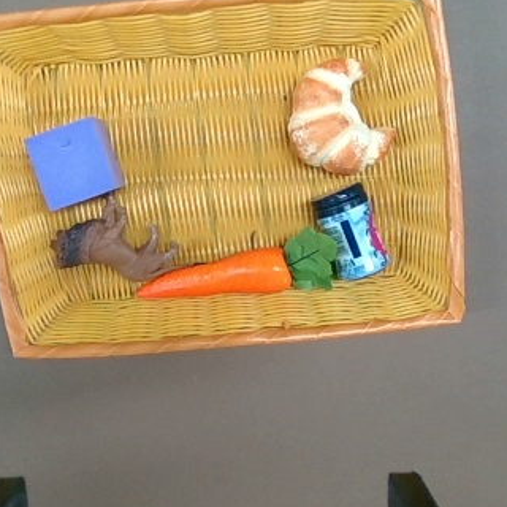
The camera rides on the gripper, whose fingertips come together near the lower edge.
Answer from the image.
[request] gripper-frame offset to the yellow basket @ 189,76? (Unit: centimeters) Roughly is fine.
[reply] left 4 cm, up 18 cm, forward 41 cm
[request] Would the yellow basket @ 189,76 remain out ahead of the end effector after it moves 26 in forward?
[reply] no
